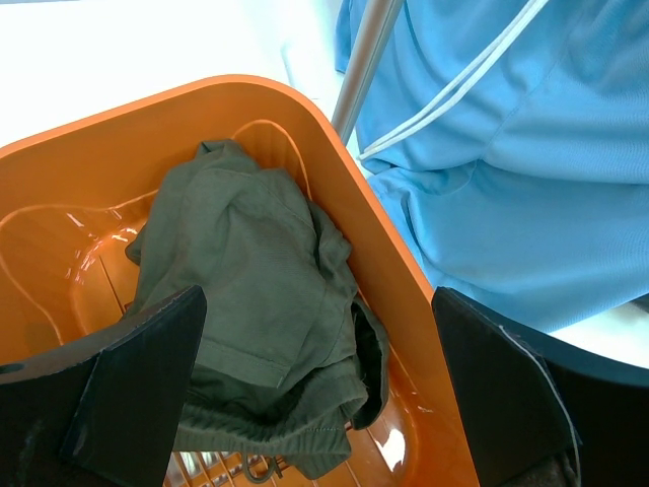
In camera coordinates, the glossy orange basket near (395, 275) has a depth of twenty-nine centimetres.
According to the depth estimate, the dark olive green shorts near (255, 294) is twenty-eight centimetres from the camera.
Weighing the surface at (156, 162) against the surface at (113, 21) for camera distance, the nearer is the surface at (156, 162).
